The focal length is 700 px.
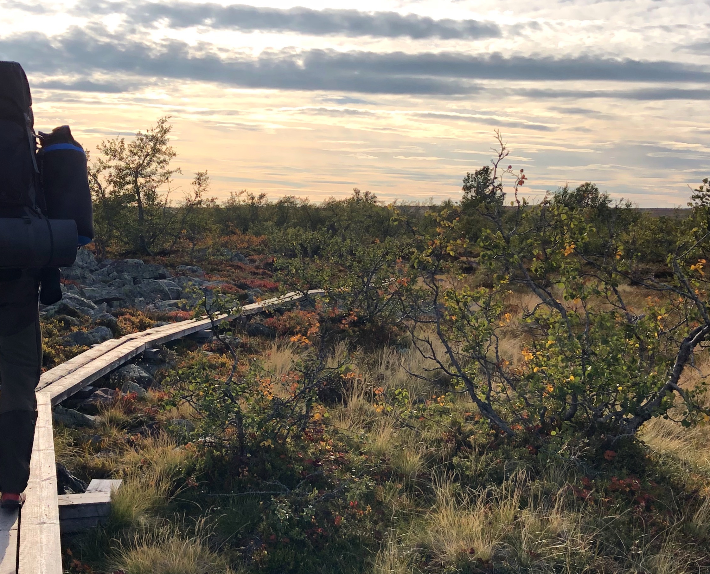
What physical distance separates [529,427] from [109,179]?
716 inches

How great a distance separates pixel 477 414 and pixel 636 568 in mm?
2676

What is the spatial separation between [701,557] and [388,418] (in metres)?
3.18

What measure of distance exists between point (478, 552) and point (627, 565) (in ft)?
3.27

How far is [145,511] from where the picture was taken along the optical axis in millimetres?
5128

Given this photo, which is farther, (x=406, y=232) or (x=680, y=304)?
(x=406, y=232)

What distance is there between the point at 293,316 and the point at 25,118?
893 centimetres

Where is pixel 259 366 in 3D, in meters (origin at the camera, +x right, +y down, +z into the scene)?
(-0.93, 0.77, 6.63)

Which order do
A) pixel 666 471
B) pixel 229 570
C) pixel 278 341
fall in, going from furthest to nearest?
pixel 278 341
pixel 666 471
pixel 229 570

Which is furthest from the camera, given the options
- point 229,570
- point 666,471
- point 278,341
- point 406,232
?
point 406,232

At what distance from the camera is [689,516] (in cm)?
555

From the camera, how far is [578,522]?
5.20 meters

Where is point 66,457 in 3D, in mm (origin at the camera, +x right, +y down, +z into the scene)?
(-2644, 1563, 6037)

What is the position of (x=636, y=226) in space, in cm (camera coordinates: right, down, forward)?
(430, -90, 1156)

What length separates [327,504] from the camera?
17.7 ft

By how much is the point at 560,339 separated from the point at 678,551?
2141 mm

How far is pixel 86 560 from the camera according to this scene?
4509mm

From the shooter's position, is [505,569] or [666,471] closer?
[505,569]

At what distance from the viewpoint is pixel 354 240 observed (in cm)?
1649

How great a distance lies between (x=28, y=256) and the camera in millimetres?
3776

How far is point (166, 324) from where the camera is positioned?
474 inches

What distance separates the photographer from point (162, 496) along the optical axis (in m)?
5.31

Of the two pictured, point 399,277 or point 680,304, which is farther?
point 399,277
